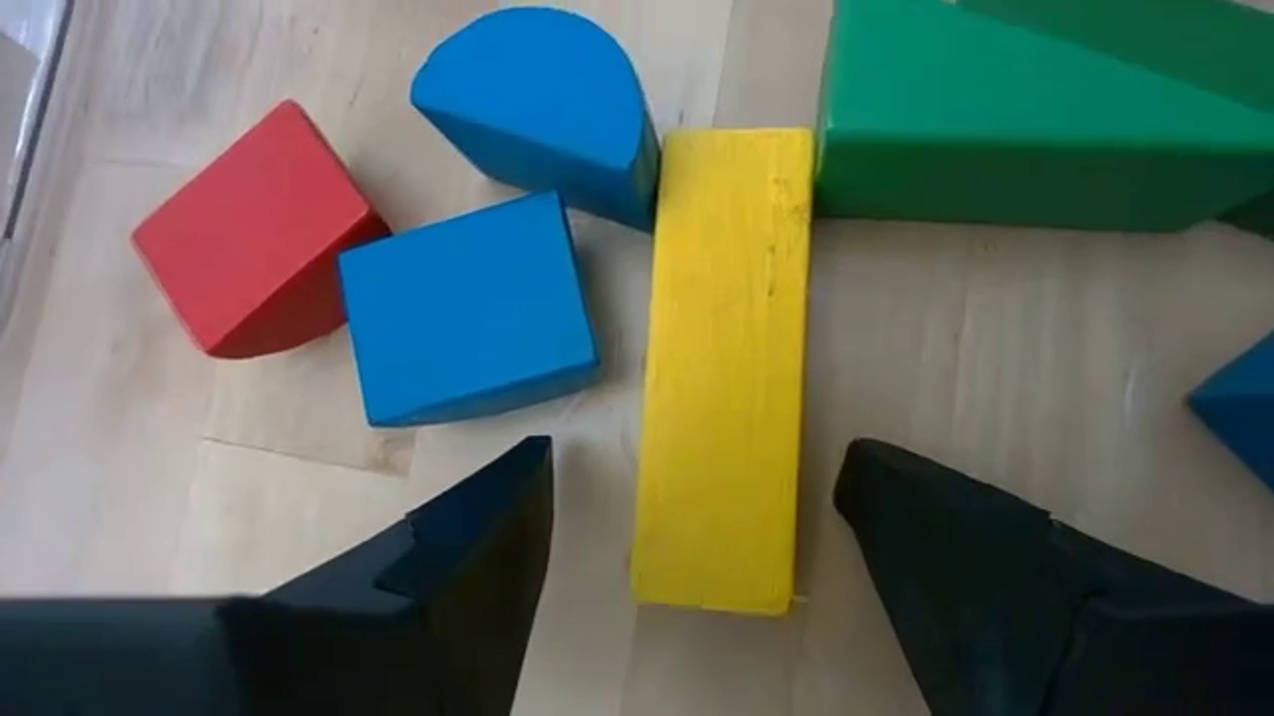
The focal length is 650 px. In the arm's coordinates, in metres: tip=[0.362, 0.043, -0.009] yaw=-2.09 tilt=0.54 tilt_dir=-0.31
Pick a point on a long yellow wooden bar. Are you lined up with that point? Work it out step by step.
Long yellow wooden bar: at (727, 368)
Spot straight below the gripper: (701, 476)
Error right in the image ≈ 0.005 m
Error up in the image ≈ 0.016 m
Image right, in the arm's axes = (cos(yaw), sin(yaw)) = (cos(-2.09), sin(-2.09)) = (-0.496, -0.868)
Image up, in the arm's axes = (-sin(yaw), cos(yaw)) = (0.868, -0.496)
Move = error right × image right + error up × image up = 0.005 × (-0.496, -0.868) + 0.016 × (0.868, -0.496) = (0.011, -0.012) m
Target = tip + move = (0.362, 0.043) + (0.011, -0.012) = (0.373, 0.031) m
Length of the move = √(0.011² + (-0.012)²) = 0.016 m
Lined up (within 0.02 m)? 0.016 < 0.02, so yes
